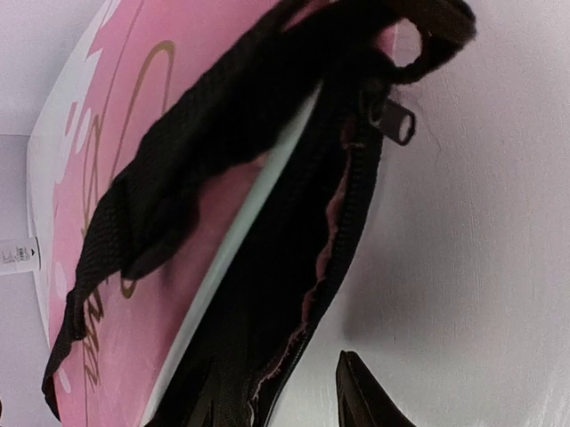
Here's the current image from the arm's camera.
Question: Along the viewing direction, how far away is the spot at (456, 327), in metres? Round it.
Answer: 0.08

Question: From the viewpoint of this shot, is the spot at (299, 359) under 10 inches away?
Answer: yep

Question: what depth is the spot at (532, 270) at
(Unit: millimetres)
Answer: 65

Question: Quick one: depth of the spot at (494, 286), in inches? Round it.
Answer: 3

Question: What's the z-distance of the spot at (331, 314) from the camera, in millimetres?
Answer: 105

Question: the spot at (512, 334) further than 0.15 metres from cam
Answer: nope

